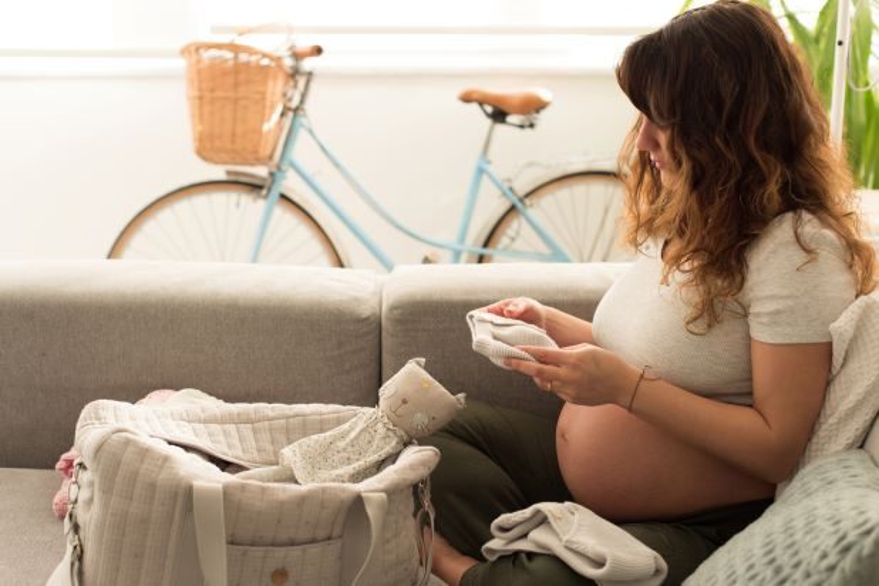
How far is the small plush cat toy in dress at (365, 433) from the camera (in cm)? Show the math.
Endpoints: (245, 479), (425, 359)
Real span ≈ 27.3 cm
Span in pixels = √((425 − 245)² + (479 − 359)²) = 216 px
Focal length ≈ 1040 px
Depth = focal length × real span ÷ span in pixels = 1040 × 27.3 ÷ 216 = 131.4 cm
